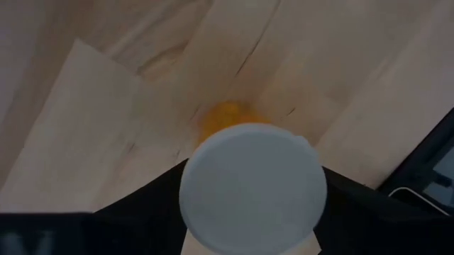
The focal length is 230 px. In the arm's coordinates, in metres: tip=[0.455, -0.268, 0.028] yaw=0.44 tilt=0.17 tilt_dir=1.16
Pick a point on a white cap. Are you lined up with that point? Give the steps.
White cap: at (252, 188)
Where the gripper would land: (249, 169)
Offset right in the image ≈ -0.007 m
Offset up in the image ≈ 0.010 m, after correcting for the viewing angle (in raw pixels, the point is below the landing spot)
Image right, in the arm's axes = (cos(yaw), sin(yaw)) = (cos(0.44), sin(0.44)) = (0.905, 0.426)
Image up, in the arm's axes = (-sin(yaw), cos(yaw)) = (-0.426, 0.905)
Move = offset right * image right + offset up * image up = -0.007 * (0.905, 0.426) + 0.010 * (-0.426, 0.905) = (-0.011, 0.006) m
Target = tip + move = (0.455, -0.268) + (-0.011, 0.006) = (0.444, -0.262) m
Length of the move = sqrt((-0.011)^2 + 0.006^2) = 0.013 m
Lined up (within 0.02 m)? 0.013 < 0.02, so yes
